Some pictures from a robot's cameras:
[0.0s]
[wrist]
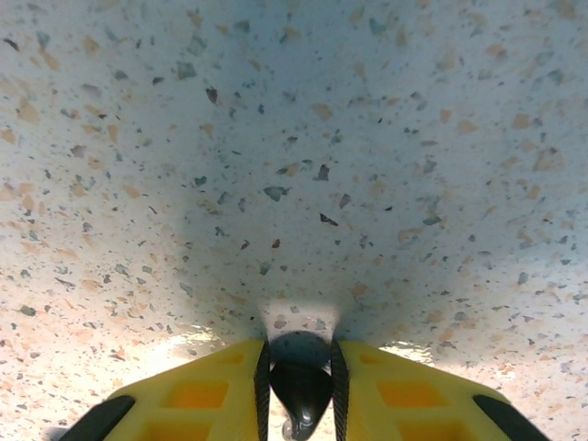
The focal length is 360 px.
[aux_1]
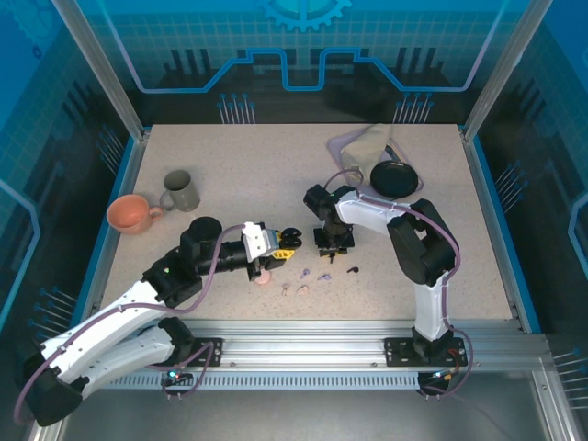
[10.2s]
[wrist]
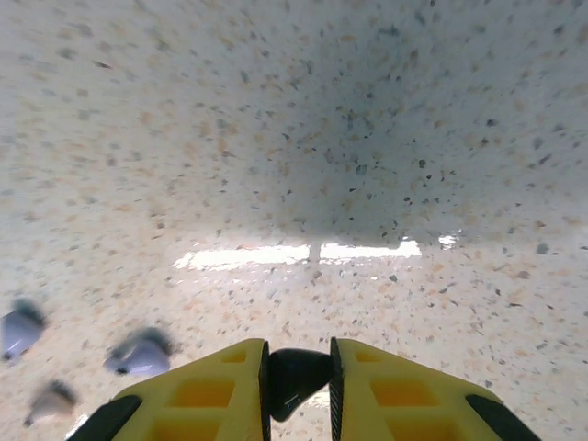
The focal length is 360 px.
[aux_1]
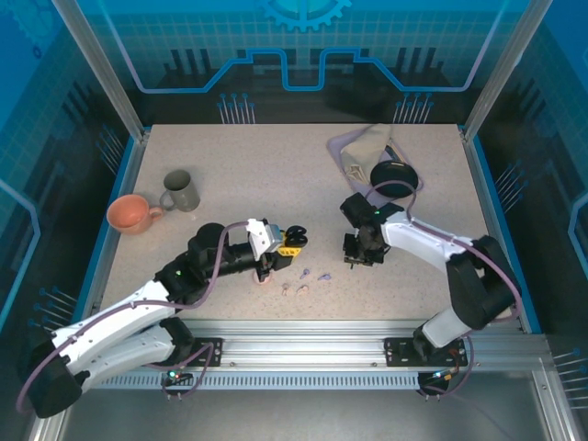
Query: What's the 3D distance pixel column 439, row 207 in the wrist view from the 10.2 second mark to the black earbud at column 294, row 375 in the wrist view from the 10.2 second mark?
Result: About 2.6 in.
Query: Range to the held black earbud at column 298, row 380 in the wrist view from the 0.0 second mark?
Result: About 3.5 in.
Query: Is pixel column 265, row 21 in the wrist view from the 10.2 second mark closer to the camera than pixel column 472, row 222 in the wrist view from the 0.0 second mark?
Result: No.
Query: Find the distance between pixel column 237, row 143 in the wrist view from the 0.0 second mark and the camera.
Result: About 2.6 in.
